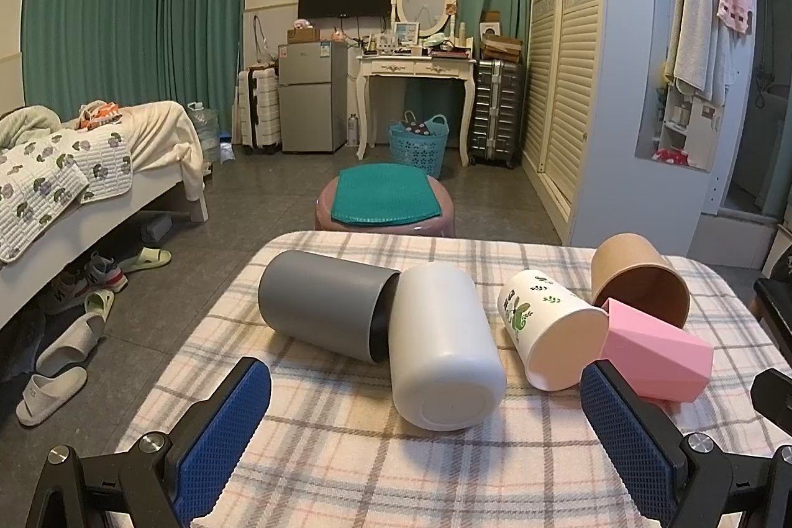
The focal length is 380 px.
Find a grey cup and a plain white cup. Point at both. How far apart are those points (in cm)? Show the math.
Grey cup: at (320, 304), depth ≈ 25.7 cm
Plain white cup: at (445, 348), depth ≈ 20.8 cm
Offset across the image ≈ 8.5 cm
Depth offset = 25.7 - 20.8 = 4.9 cm
Distance = √(offset across the image² + depth offset²) = √(8.5² + 4.9²) = 9.8 cm
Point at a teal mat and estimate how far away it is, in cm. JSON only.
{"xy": [386, 202], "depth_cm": 66.1}
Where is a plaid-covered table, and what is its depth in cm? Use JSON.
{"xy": [438, 500], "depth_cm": 18.4}
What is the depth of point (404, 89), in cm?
249.4
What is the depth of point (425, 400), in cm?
20.4
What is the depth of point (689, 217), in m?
1.33
